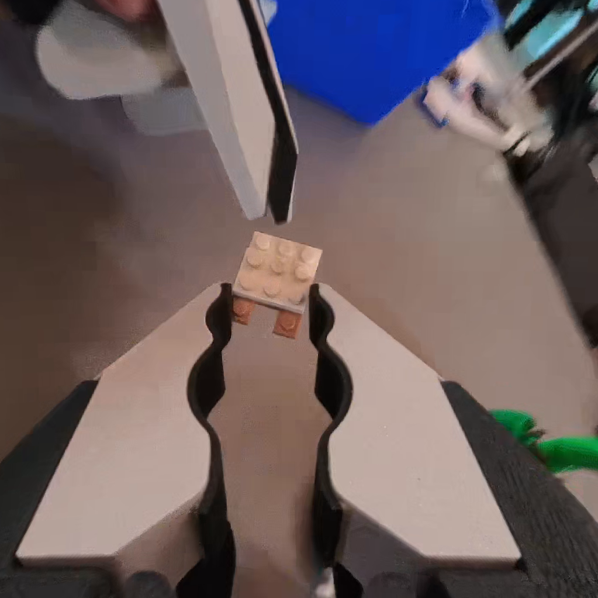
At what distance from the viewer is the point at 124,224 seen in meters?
0.204

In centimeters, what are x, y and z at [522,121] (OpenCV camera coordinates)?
(26.9, -21.1, 60.3)

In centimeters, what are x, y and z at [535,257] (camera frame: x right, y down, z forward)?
(21.6, -3.6, 45.1)

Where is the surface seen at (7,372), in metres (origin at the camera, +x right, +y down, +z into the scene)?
(-0.097, 0.025, 0.150)

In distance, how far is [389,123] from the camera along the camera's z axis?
39.9 cm

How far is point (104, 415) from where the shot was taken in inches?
3.30

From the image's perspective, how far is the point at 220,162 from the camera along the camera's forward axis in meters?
0.258

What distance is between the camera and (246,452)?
18.8 cm

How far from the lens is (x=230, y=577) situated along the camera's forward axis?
0.160m

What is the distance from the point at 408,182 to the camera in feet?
1.223

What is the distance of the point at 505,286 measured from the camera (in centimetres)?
38.9

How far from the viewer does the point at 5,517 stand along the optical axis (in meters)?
0.064
